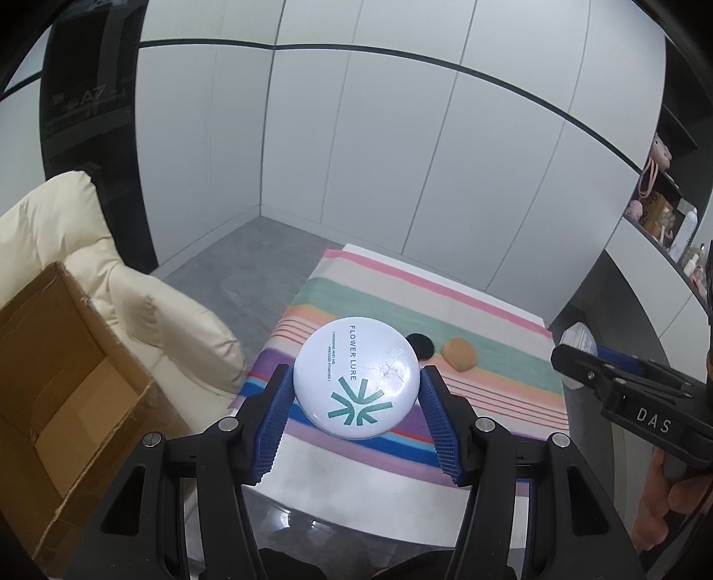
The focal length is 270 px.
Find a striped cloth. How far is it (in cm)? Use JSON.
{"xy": [513, 385], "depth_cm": 42.9}
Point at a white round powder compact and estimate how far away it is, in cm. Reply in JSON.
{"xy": [357, 373], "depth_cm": 11.6}
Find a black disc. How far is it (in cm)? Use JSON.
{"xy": [422, 345], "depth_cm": 45.0}
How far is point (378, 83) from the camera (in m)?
0.892
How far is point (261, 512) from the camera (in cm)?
49.1
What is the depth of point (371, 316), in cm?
49.2
